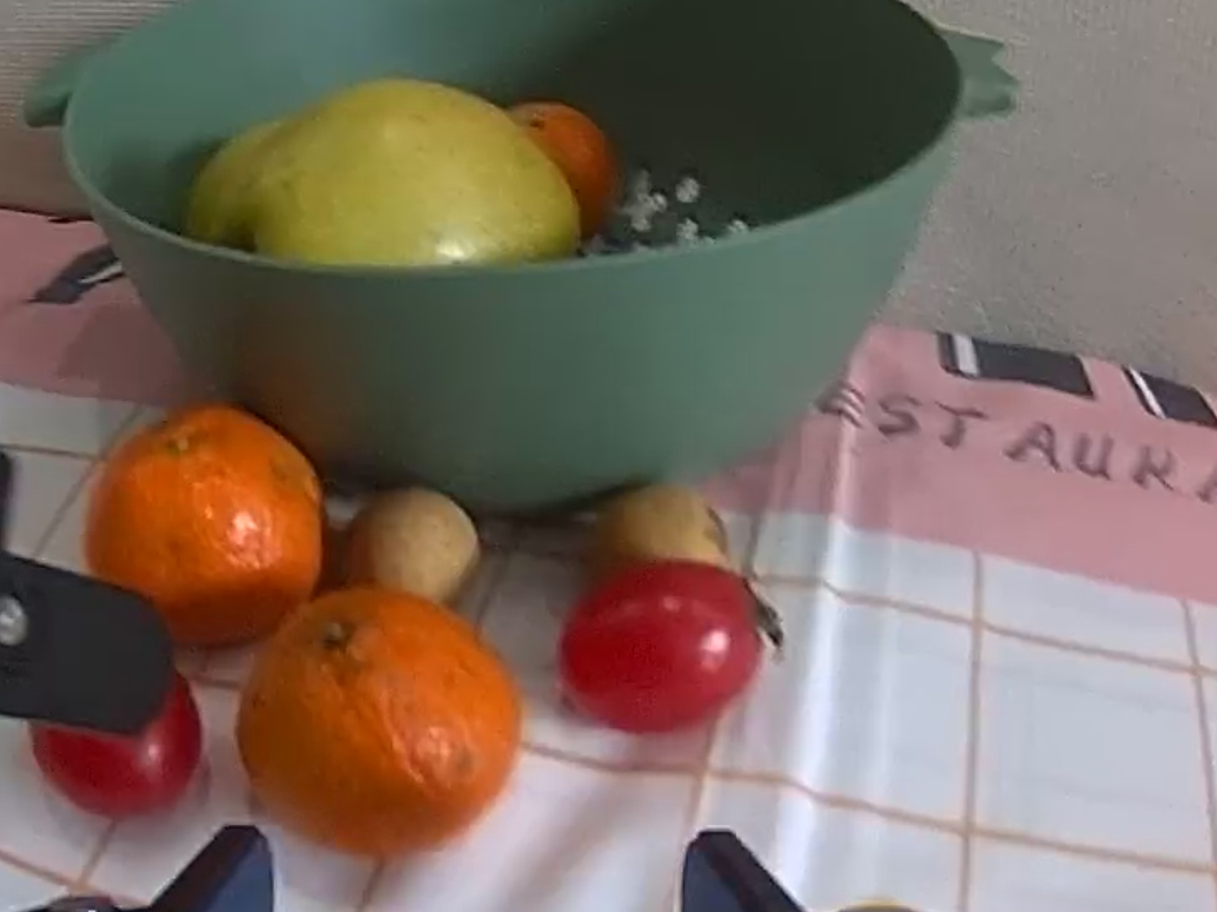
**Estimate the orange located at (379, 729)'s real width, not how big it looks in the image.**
0.044 metres.

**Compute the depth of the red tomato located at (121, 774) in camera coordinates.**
0.199 metres.

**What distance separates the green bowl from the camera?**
0.316 metres.

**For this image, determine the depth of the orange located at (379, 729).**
0.186 metres.

